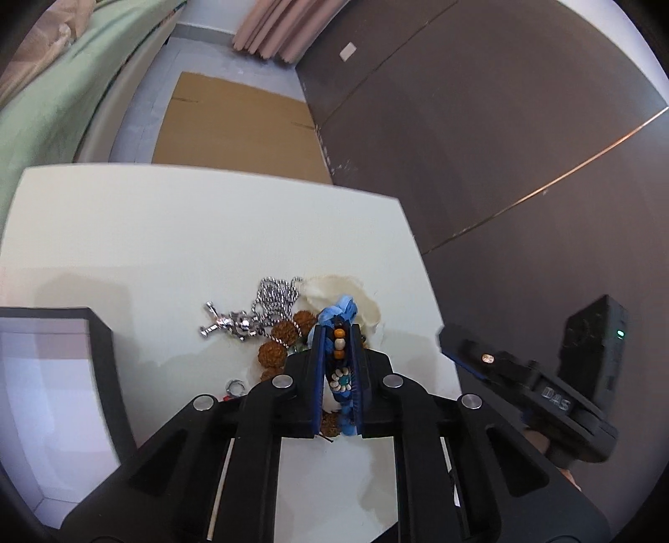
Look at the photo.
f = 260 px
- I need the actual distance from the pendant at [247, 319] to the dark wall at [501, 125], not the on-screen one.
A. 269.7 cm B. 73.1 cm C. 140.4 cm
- B. 73.1 cm
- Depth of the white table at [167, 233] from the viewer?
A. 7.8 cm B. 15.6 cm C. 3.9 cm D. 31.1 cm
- B. 15.6 cm
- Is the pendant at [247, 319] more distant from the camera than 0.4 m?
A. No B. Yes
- A. No
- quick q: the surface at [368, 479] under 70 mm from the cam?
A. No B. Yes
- A. No
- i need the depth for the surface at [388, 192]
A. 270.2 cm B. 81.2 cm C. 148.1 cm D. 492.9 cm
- B. 81.2 cm
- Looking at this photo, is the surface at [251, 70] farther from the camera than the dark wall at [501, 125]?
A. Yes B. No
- A. Yes
